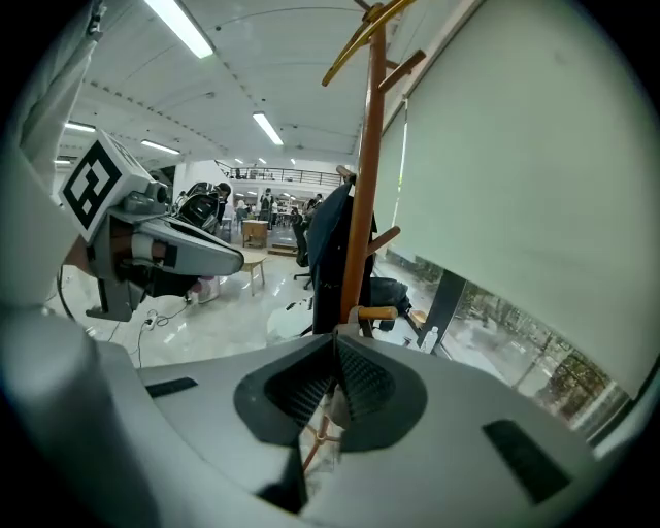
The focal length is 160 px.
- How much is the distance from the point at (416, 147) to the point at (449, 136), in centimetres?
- Roughly 45.9 centimetres in a straight line.
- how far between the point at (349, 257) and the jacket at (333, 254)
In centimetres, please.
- Approximately 2.7 centimetres.
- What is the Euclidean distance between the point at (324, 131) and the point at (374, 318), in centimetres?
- Close to 368.5 centimetres.
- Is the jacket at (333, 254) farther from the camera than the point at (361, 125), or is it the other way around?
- Farther: the point at (361, 125)
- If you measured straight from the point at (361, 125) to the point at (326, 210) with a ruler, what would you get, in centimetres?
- Just about 318.8 centimetres.
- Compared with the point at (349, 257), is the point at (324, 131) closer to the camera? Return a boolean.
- False
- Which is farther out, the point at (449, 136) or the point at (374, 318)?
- The point at (449, 136) is further.
